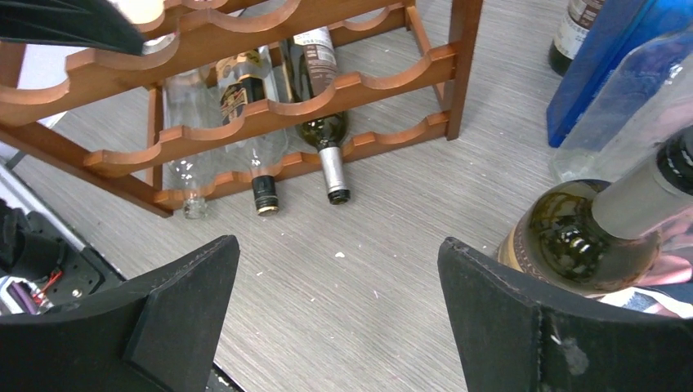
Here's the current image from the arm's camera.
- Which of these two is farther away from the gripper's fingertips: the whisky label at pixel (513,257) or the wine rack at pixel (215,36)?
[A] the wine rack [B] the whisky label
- A
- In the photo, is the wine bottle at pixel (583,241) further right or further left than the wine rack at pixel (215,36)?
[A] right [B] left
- A
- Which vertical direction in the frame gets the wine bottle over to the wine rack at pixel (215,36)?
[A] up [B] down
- A
